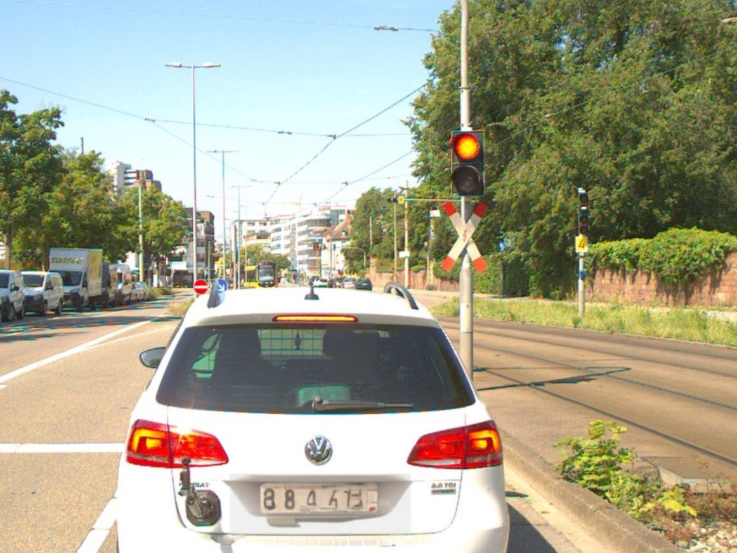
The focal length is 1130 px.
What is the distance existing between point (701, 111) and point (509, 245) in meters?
12.7

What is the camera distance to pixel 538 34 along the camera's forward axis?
5886 centimetres

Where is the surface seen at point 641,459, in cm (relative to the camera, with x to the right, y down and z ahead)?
(192, 123, 815)

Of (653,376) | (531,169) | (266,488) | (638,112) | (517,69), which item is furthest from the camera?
(517,69)

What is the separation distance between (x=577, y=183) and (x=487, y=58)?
7.47 metres

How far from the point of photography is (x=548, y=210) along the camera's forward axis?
53.0 m

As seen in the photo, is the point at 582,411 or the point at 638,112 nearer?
the point at 582,411

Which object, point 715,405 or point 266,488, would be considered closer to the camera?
point 266,488

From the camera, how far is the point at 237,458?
4.63m

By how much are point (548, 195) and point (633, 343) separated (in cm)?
3031

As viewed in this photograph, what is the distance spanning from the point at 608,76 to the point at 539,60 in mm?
4512

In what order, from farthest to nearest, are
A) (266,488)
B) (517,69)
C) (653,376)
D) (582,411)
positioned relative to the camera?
(517,69) → (653,376) → (582,411) → (266,488)

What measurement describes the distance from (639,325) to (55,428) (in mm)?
17398

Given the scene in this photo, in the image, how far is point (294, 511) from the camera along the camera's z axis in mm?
4311

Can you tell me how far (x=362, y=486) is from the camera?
14.5 feet

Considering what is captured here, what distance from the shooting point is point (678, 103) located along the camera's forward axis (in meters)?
50.0

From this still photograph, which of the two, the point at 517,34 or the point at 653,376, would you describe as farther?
the point at 517,34

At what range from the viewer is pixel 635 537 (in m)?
6.32

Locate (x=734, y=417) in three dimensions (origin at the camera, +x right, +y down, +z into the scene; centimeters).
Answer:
(346, 127, 1103)

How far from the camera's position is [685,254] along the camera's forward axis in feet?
128

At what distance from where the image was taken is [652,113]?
168 ft

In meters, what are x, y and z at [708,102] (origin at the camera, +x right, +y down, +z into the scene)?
(15.21, -7.42, 52.00)

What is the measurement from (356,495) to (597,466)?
3.69m
